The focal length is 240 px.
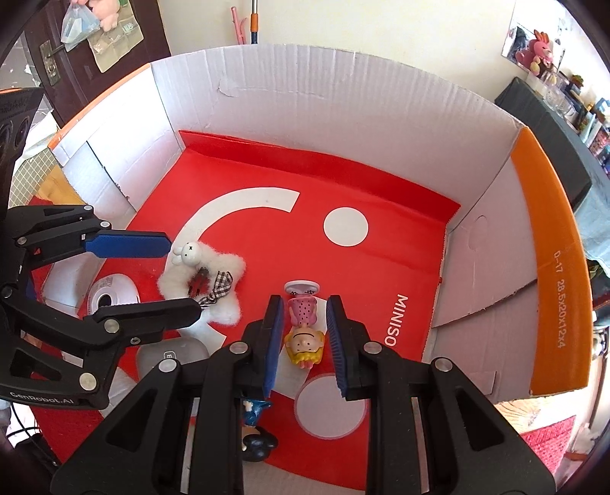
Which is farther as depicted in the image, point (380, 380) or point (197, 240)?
point (197, 240)

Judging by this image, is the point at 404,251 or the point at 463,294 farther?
the point at 404,251

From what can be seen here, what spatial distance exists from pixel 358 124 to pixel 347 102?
1.7cm

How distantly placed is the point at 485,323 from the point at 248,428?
0.13 metres

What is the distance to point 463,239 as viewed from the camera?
135 mm

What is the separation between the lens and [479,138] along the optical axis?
0.319 feet

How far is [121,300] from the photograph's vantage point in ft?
0.38

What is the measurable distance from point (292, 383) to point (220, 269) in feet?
0.27

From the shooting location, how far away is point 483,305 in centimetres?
9.0

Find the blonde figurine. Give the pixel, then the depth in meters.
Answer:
[305,331], 0.118 meters

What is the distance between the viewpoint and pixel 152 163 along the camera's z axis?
0.18 m

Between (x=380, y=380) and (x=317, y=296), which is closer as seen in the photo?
(x=380, y=380)

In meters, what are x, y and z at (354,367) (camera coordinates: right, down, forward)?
(0.017, 0.042, 0.070)

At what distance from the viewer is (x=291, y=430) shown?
102 millimetres

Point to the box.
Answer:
[549, 244]

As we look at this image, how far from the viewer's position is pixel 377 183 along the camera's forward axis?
0.539 ft

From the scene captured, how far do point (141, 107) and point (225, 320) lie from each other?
0.19 m

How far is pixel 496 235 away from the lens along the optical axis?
0.10m

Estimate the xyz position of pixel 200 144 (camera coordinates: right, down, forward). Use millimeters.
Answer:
(-98, -94, 196)
